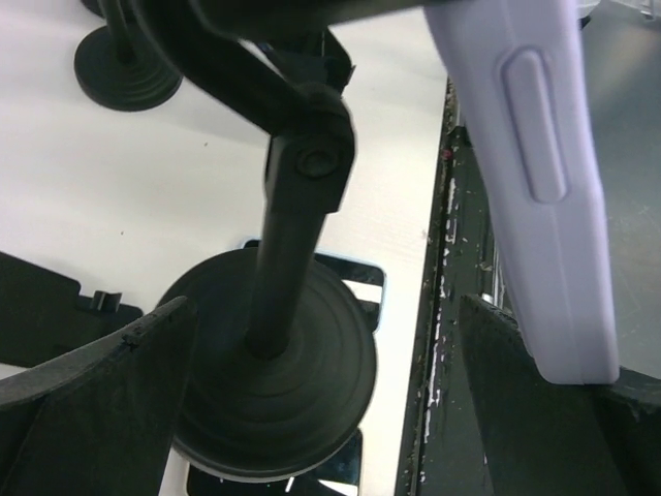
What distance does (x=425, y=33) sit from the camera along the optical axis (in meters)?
0.604

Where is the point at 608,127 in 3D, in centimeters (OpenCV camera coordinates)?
(38.0, -16.4, 60.3)

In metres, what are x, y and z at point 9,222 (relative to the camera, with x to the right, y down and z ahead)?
(-0.302, -0.024, 0.417)

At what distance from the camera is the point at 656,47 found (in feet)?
2.240

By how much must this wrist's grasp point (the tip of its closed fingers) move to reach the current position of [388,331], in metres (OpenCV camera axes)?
(0.060, 0.065, 0.300)

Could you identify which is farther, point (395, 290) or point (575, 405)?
point (395, 290)

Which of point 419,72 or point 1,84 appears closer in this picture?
point 1,84

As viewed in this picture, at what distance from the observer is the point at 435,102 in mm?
565

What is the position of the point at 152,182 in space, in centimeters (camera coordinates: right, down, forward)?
(-18.2, -6.7, 45.7)

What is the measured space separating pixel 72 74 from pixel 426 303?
454 millimetres

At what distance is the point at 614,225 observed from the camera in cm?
54.5

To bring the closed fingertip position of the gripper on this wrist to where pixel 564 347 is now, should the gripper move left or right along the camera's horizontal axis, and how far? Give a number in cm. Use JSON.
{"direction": "right", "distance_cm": 4.2}

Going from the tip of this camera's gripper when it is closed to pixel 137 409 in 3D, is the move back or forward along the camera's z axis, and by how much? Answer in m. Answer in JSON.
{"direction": "back", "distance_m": 0.046}

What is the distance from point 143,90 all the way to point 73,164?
0.351 feet

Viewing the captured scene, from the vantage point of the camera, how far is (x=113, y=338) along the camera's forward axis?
0.349ft

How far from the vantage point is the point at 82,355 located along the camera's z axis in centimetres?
9.5

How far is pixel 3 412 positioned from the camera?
0.202 feet

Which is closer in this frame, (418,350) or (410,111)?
(418,350)

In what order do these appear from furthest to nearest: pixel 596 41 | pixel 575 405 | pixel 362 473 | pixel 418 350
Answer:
pixel 596 41 > pixel 418 350 > pixel 362 473 > pixel 575 405

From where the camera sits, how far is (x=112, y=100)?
47.1cm

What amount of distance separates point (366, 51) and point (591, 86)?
0.327m

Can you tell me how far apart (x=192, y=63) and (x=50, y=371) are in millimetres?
68

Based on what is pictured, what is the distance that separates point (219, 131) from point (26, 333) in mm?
278

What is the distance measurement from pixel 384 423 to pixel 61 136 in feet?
1.415

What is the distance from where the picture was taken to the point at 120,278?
0.418 m

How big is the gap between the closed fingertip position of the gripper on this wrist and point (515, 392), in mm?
66

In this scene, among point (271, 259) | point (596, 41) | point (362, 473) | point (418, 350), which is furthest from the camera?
point (596, 41)
